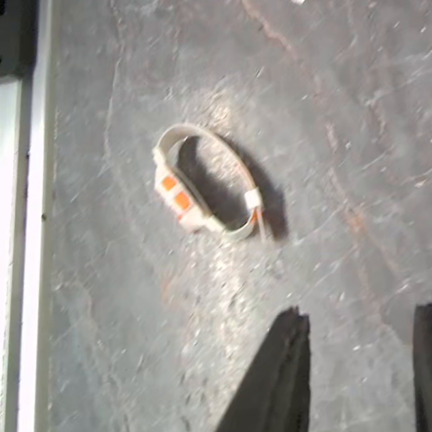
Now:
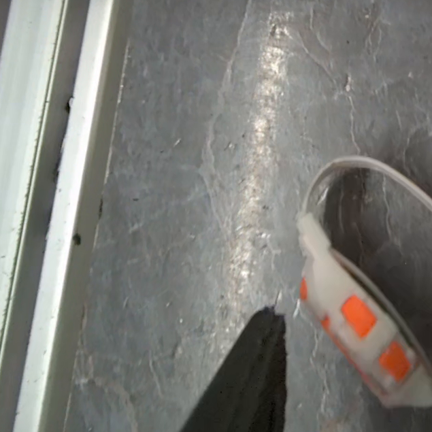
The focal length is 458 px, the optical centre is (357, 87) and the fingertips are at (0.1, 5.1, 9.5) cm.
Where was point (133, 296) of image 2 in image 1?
[78, 233]
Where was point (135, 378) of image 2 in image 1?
[85, 274]
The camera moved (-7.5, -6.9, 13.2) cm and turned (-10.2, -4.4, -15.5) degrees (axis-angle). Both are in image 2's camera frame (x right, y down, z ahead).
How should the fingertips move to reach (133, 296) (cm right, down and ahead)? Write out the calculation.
Match in image 1: (78, 233)
Lens distortion: small
Corrected for the turn = (78, 233) rotated by (10.2, 4.4, 15.5) degrees = (114, 75)
Shift in y = 75 - 296 = -221 px
Pixels from centre = 75 - 87 = -12 px
Depth = (focal length × move down - pixels from centre × move ahead) / shift = (458 × (-6.9) - (-12) × 13.2) / (-221) = (-3160.2 - (-158.4)) / (-221) = -3001.8 / (-221) = 13.6 cm
Right of the camera ≈ -6.7 cm
Down from the camera ≈ 5.8 cm
Offset = (right, down, depth) - fingertips = (-6.7, 5.8, 13.6) - (0.1, 5.1, 9.5) = (-6.8, 0.7, 4.1) cm
Between the fingers? no
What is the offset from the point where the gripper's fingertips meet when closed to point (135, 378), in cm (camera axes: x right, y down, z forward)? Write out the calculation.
Match in image 1: (85, 274)
Lens distortion: small
Corrected for the turn = (85, 274) rotated by (10.2, 4.4, 15.5) degrees = (114, 113)
Shift in y = 113 - 378 = -265 px
Pixels from centre = 113 - 87 = 26 px
Depth = (focal length × move down - pixels from centre × move ahead) / shift = (458 × (-6.9) - 26 × 13.2) / (-265) = (-3160.2 - 343.2) / (-265) = -3503.4 / (-265) = 13.2 cm
Right of the camera ≈ -6.4 cm
Down from the camera ≈ 7.8 cm
Offset = (right, down, depth) - fingertips = (-6.4, 7.8, 13.2) - (0.1, 5.1, 9.5) = (-6.5, 2.7, 3.7) cm
Between the fingers? no
